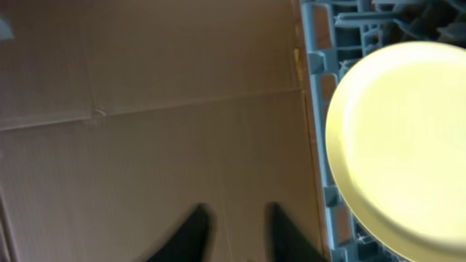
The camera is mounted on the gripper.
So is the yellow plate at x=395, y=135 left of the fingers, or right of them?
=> right
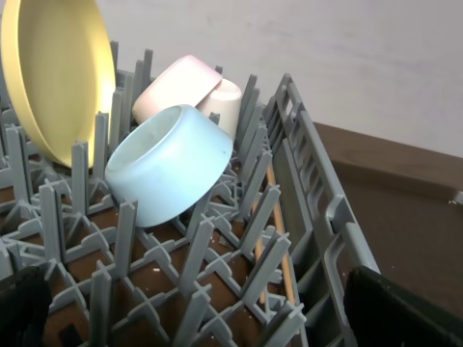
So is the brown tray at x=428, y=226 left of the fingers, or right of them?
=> right
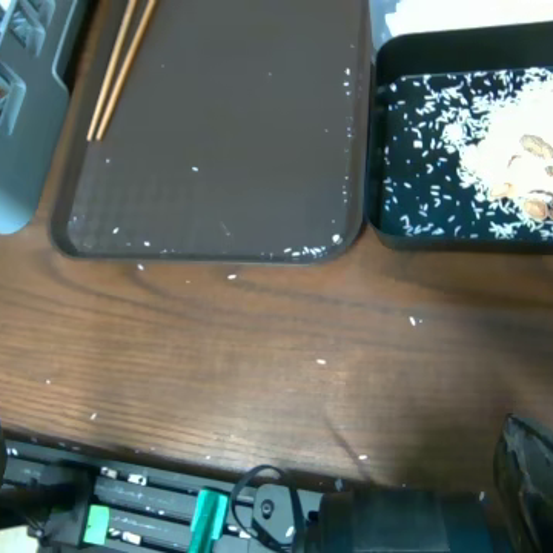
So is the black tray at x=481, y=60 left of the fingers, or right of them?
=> right
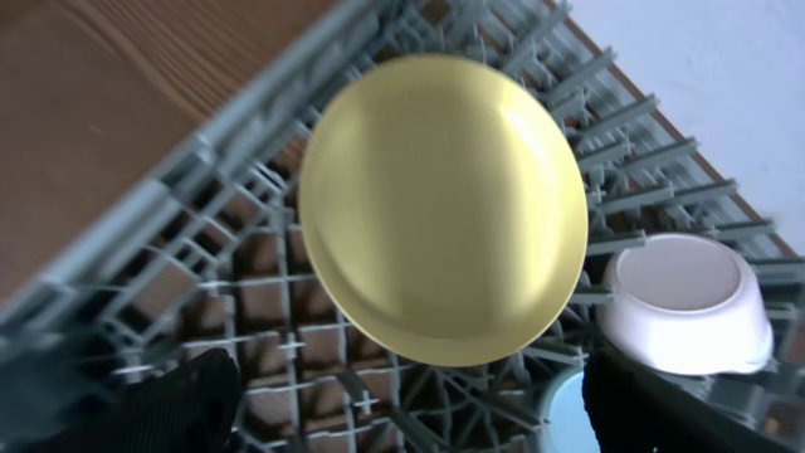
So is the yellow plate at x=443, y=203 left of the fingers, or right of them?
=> right
